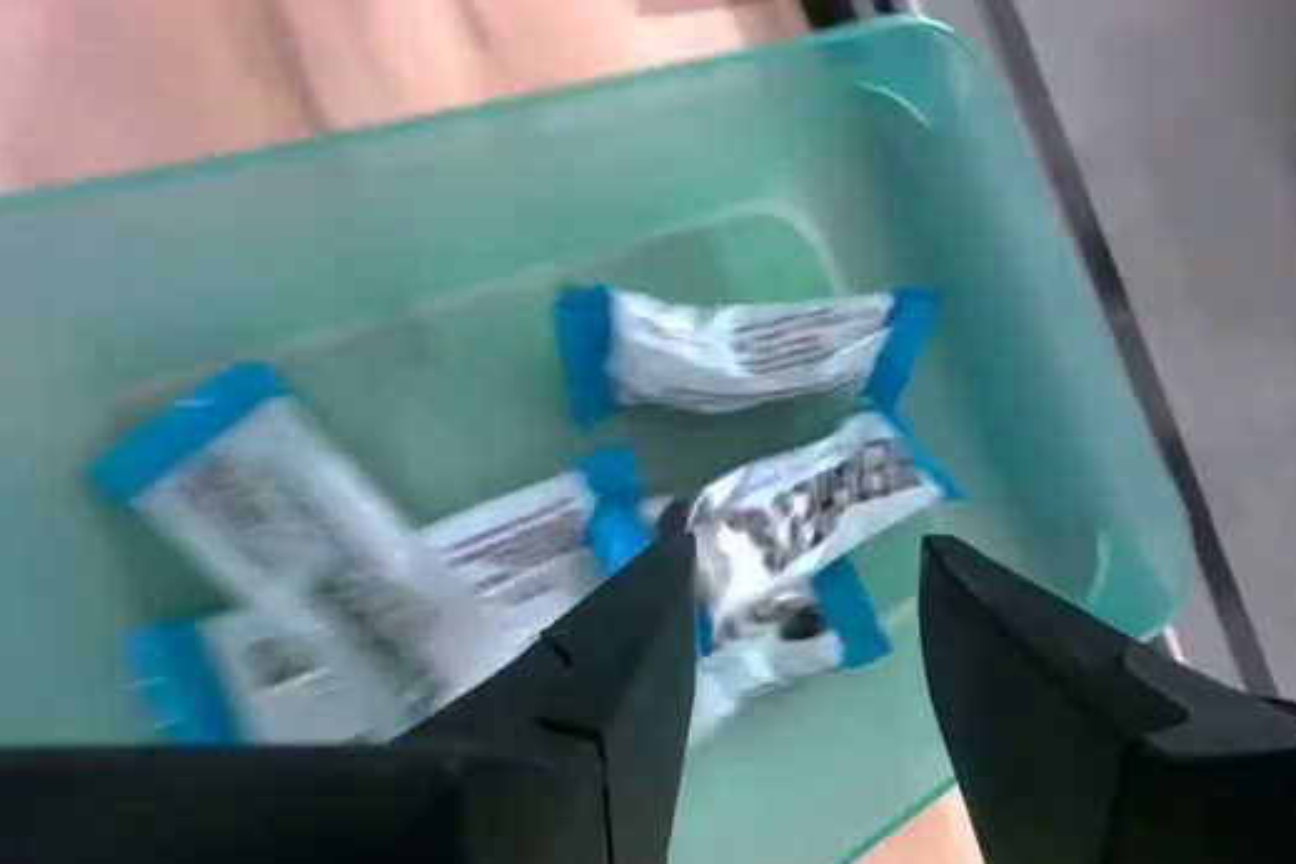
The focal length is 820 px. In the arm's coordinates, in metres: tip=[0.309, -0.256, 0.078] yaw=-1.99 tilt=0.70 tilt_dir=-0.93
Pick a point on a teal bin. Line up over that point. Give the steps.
Teal bin: at (1052, 473)
Going straight down, the gripper lands at: (660, 602)
Offset right in the image ≈ 0.074 m
Offset up in the image ≈ 0.028 m
Image right, in the arm's axes = (cos(yaw), sin(yaw)) = (cos(-1.99), sin(-1.99)) = (-0.407, -0.913)
Image up, in the arm's axes = (-sin(yaw), cos(yaw)) = (0.913, -0.407)
Move = offset right × image right + offset up × image up = 0.074 × (-0.407, -0.913) + 0.028 × (0.913, -0.407) = (-0.005, -0.079) m
New position = tip + move = (0.309, -0.256) + (-0.005, -0.079) = (0.304, -0.335) m
Length of the move = √((-0.005)² + (-0.079)²) = 0.079 m
Lined up to begin with (within 0.02 m)? 0.079 ≥ 0.02, so no
